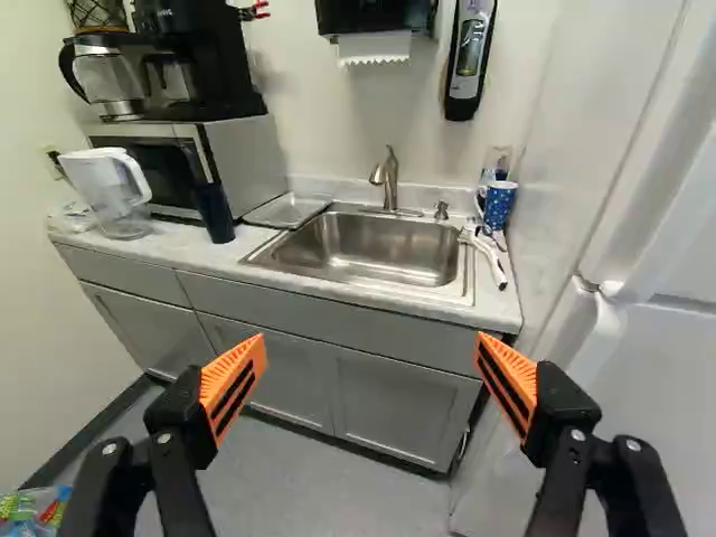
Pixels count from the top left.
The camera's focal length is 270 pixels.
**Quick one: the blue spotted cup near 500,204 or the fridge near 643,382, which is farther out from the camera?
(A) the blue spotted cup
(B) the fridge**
(A) the blue spotted cup

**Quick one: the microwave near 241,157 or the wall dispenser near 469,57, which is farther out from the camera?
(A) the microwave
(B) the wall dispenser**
(A) the microwave

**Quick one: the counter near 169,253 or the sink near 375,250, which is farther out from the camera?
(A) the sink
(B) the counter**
(A) the sink

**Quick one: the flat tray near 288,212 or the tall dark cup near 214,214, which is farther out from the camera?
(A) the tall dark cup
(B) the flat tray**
(B) the flat tray

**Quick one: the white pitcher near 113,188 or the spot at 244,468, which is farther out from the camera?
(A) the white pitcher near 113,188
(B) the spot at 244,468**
(B) the spot at 244,468

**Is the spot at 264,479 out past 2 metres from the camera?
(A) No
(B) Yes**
(A) No

